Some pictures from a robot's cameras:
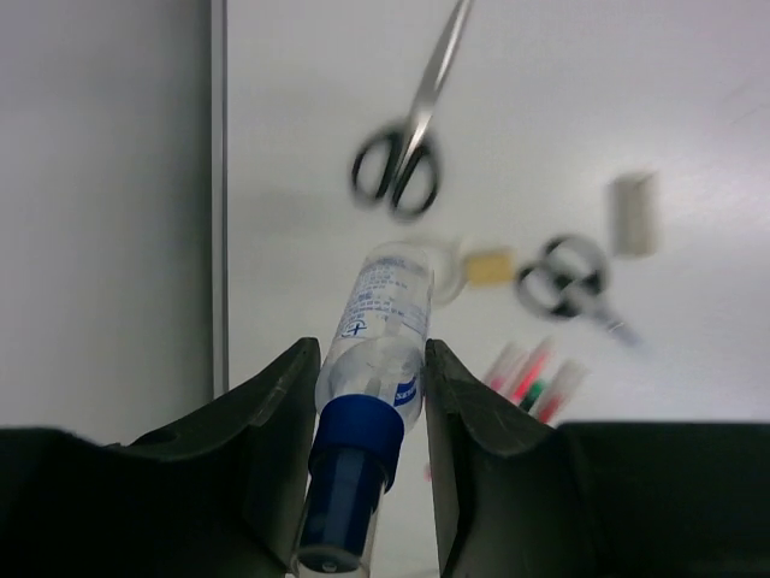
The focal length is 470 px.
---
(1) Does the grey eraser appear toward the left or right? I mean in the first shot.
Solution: Right
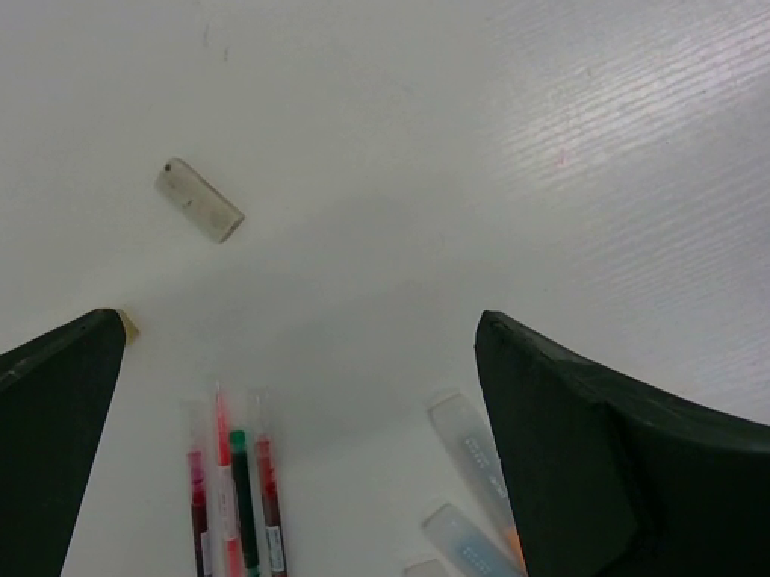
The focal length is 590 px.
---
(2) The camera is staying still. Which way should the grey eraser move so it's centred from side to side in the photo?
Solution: Right
